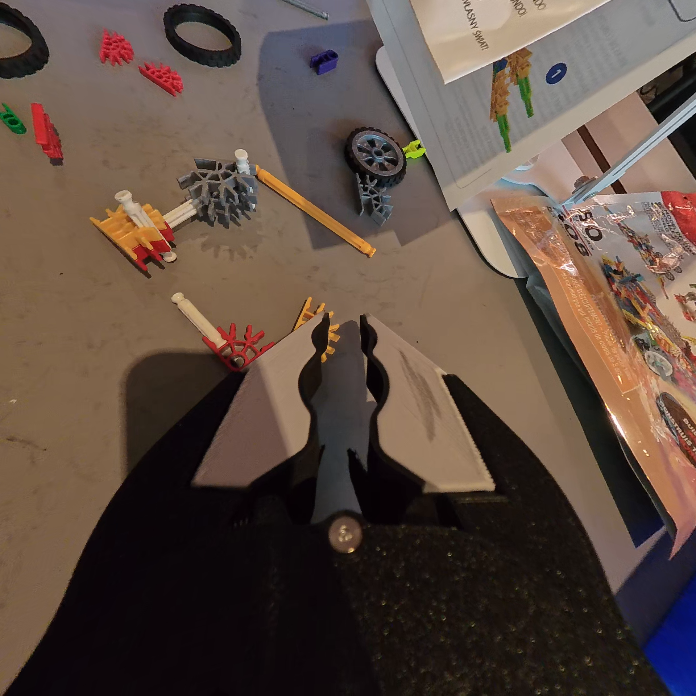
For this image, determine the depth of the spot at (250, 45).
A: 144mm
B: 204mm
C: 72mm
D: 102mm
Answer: B
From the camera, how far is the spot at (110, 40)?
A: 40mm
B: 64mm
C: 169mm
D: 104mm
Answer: C
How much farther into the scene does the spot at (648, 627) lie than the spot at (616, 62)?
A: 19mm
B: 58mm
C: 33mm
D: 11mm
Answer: B
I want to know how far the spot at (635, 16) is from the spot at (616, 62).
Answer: 13mm
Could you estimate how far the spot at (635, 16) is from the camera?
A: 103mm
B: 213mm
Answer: A
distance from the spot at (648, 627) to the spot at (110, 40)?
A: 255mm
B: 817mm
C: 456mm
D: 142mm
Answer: C
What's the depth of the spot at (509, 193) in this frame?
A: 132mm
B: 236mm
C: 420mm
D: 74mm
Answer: B
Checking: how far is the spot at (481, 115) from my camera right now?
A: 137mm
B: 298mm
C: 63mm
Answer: A
